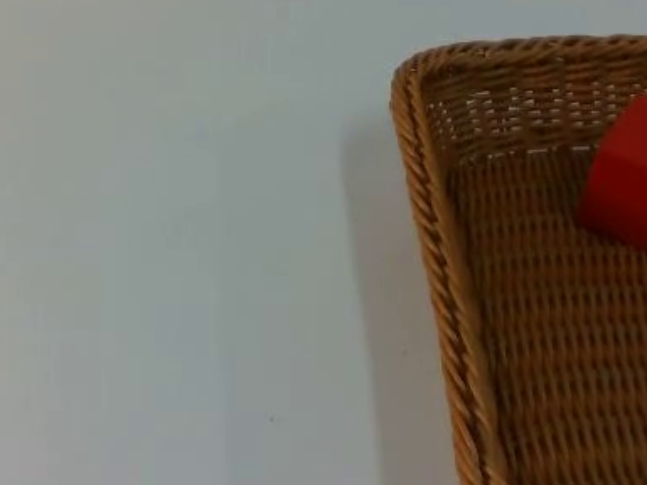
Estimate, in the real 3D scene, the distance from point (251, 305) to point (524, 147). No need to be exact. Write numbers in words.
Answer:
Seventeen centimetres.
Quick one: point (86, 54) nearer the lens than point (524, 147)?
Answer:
No.
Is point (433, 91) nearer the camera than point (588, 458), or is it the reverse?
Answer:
Point (588, 458).
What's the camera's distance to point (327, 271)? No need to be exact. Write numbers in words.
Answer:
Fifty-two centimetres.
